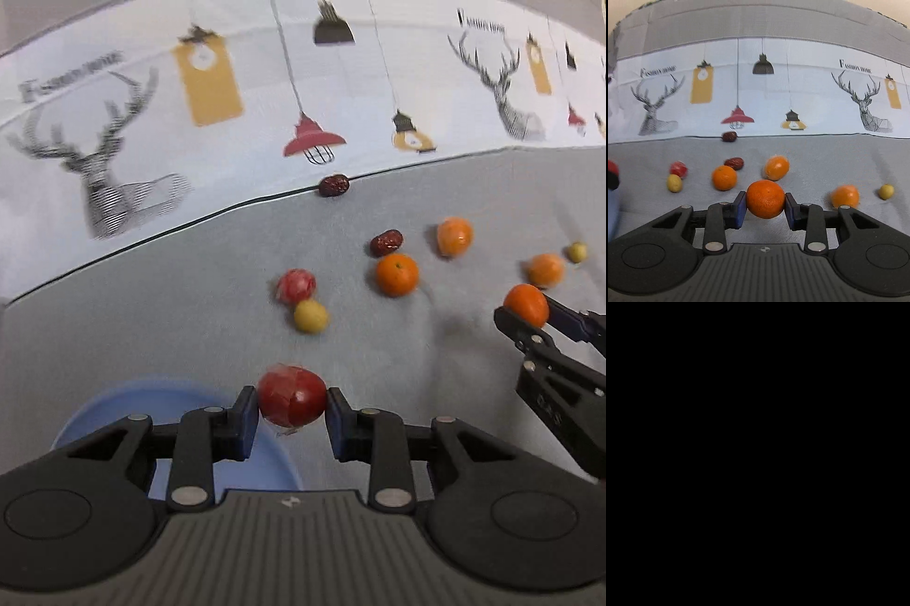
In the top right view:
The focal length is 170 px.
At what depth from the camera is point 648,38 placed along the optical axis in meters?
0.387

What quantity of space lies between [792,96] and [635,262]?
1.493ft

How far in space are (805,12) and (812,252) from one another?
606 millimetres

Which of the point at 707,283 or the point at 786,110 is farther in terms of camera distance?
the point at 786,110

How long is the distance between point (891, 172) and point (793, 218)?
0.290 meters

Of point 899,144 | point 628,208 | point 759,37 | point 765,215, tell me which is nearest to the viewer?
point 765,215

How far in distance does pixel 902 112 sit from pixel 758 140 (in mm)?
511

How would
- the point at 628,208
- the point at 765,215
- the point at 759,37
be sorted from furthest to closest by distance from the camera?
the point at 759,37 → the point at 628,208 → the point at 765,215

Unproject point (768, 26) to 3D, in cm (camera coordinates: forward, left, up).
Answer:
(41.5, -2.4, 36.6)

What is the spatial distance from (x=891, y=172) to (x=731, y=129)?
0.355 meters

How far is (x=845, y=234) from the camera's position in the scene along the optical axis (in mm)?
67

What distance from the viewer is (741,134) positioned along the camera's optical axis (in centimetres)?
37.5

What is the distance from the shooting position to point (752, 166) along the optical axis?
0.288 m

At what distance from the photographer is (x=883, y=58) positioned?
17.20 inches

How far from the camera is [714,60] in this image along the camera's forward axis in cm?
42.7

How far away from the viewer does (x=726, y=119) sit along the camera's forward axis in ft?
1.365

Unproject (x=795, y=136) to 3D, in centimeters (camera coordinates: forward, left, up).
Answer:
(36.9, -7.8, 3.0)

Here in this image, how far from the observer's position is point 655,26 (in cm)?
38.1

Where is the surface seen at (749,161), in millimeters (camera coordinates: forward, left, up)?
(298, 17, -18)

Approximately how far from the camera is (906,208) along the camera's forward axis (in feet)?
0.616

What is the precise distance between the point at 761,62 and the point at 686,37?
24.9 centimetres

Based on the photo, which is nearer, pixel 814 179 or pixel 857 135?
pixel 814 179

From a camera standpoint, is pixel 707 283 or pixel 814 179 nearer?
pixel 707 283
